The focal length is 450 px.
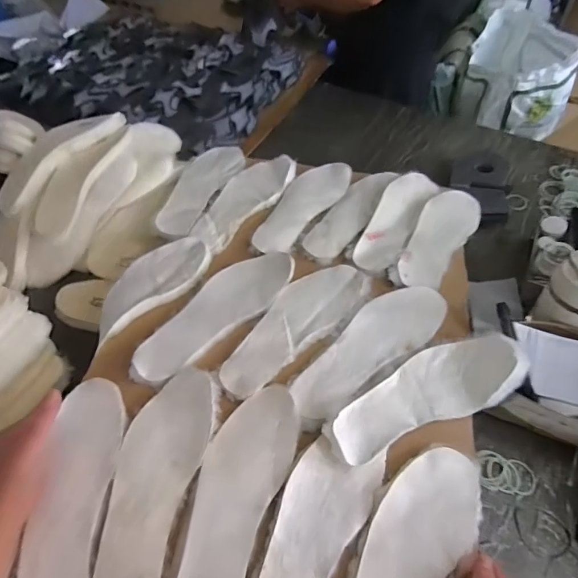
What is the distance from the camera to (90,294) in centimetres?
76.5

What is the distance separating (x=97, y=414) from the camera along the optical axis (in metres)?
0.549

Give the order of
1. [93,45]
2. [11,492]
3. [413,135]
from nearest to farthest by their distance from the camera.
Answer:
1. [11,492]
2. [413,135]
3. [93,45]

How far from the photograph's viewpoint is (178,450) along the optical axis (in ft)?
1.736

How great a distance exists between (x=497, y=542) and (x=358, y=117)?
36.42 inches

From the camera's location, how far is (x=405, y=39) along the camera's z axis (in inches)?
43.61

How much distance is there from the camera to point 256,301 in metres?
0.660

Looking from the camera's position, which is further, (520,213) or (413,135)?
(413,135)

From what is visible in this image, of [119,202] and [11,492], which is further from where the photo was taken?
[119,202]

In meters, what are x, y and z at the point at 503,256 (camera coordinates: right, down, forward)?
(0.392, -0.060, 0.830)

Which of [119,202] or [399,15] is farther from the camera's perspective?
[399,15]

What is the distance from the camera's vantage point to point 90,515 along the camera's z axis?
488mm

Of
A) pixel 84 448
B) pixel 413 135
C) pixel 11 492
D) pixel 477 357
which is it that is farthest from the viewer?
pixel 413 135

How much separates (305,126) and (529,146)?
0.507m

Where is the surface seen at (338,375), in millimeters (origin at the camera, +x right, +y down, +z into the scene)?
(66, 114, 599)

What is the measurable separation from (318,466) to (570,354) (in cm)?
36.9

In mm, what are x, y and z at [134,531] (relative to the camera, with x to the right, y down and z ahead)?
(-163, 257, 481)

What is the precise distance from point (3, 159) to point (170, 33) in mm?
648

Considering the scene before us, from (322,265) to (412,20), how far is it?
719mm

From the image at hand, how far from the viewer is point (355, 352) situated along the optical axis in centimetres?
61.9

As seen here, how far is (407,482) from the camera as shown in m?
0.513

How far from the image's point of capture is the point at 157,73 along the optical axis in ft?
3.635

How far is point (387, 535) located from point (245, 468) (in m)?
0.169
